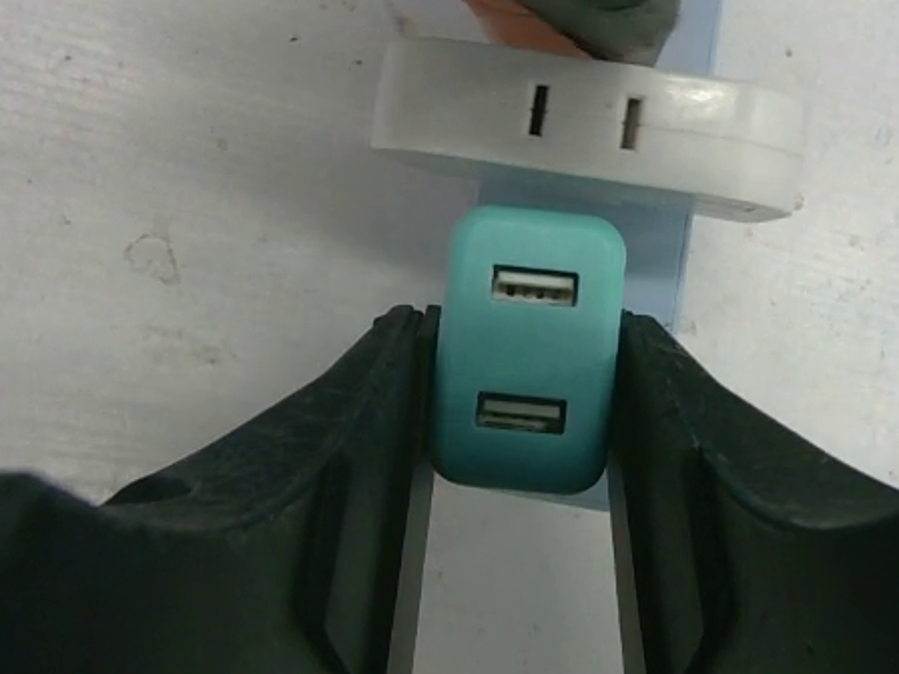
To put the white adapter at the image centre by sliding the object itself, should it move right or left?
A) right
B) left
B
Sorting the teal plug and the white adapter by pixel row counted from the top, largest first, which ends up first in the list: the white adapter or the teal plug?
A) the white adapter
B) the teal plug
B
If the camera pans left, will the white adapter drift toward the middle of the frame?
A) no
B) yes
A
